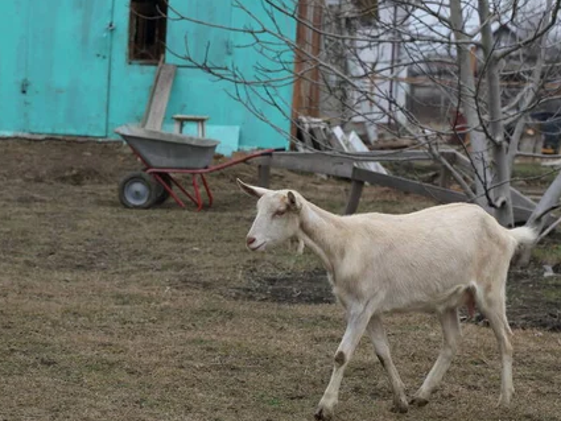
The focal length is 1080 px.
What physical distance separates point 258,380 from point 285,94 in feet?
39.4

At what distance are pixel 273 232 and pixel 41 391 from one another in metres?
1.50

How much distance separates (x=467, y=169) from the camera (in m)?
12.5

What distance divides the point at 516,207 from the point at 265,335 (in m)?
4.92

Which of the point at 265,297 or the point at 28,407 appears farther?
the point at 265,297

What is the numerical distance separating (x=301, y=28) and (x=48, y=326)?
1133 cm

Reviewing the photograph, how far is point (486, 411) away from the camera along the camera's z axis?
6.07 meters

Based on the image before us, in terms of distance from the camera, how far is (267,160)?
44.5 ft

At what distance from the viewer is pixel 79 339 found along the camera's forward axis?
7.02 meters

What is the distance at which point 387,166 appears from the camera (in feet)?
65.2

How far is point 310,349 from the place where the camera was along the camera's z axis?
725 centimetres

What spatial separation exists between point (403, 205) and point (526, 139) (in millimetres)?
16081

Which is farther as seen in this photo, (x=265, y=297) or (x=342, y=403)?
(x=265, y=297)

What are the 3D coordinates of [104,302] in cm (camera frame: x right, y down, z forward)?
(-135, 71, 829)

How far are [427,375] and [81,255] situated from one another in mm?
4820

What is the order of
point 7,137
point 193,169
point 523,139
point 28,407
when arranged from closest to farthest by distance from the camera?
point 28,407
point 193,169
point 7,137
point 523,139

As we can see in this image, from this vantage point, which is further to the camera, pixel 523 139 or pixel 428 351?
pixel 523 139

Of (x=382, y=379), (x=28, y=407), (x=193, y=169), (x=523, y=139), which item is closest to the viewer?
(x=28, y=407)

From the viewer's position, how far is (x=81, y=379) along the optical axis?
607 cm

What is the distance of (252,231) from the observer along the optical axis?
18.7 ft

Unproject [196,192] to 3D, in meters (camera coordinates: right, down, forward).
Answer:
(-1.08, -0.24, 13.85)

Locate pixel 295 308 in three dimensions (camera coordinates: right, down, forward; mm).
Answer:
(115, 773, 8576)

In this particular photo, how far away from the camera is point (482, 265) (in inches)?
244
